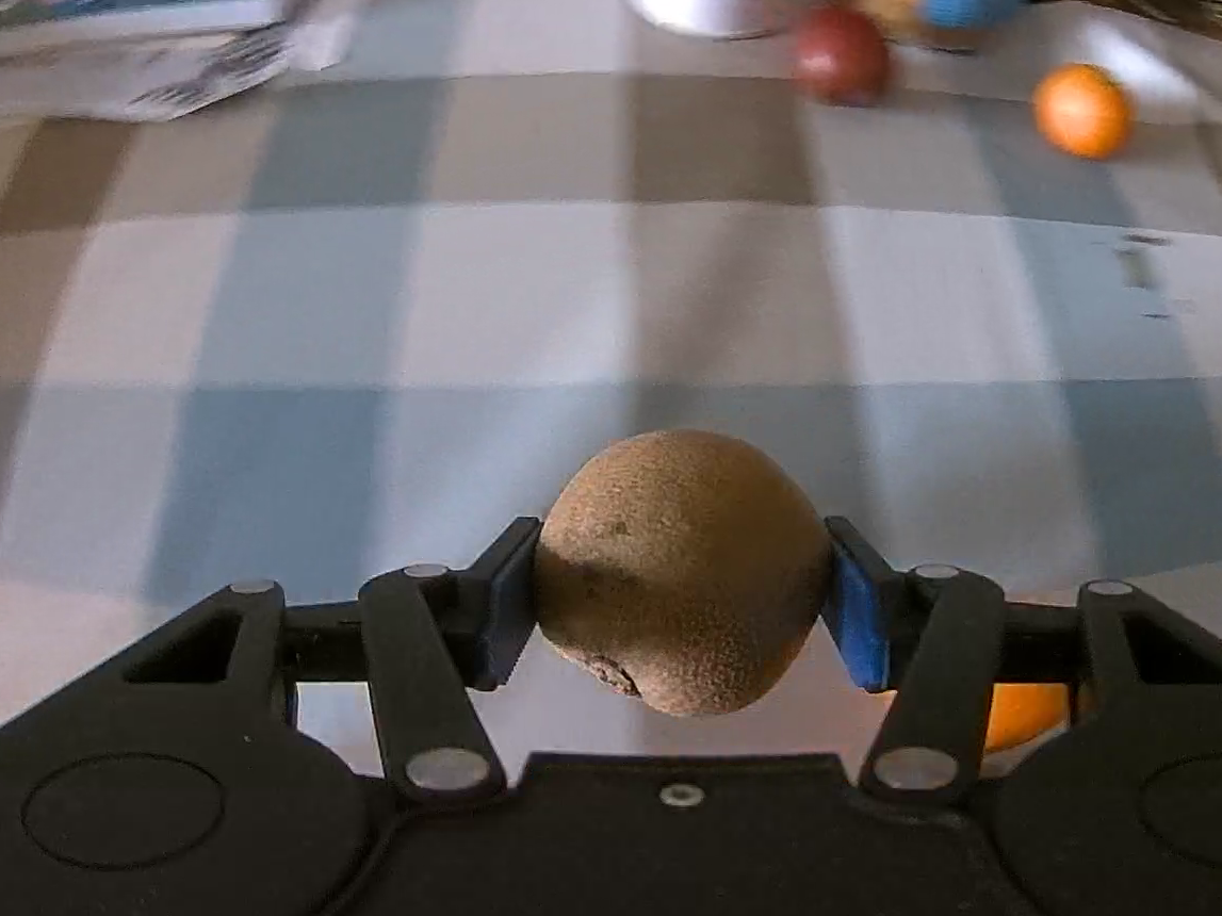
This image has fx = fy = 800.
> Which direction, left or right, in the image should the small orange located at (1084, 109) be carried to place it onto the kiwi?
left
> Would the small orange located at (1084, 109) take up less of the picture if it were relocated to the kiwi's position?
no
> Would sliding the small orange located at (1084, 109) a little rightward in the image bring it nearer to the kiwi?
no
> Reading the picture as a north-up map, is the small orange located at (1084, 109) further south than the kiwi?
no
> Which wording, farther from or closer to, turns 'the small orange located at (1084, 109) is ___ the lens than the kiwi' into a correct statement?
farther from
